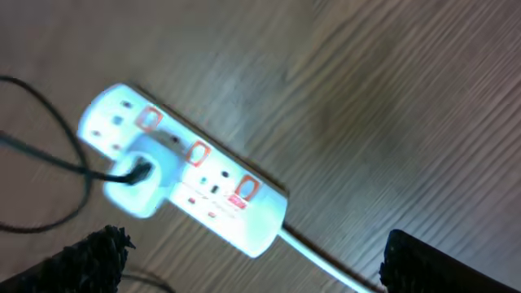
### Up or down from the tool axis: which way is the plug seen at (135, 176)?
Down

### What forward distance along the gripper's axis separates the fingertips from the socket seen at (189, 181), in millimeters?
133 millimeters

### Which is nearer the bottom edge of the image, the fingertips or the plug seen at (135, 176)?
The fingertips

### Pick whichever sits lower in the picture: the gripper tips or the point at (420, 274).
The point at (420, 274)

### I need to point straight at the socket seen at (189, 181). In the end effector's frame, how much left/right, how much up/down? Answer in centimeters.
Left: 6.4 centimeters, down: 5.8 centimeters

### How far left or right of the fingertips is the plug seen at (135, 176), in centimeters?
Left: 9.5 centimeters

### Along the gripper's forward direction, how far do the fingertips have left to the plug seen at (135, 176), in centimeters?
10.2 centimeters

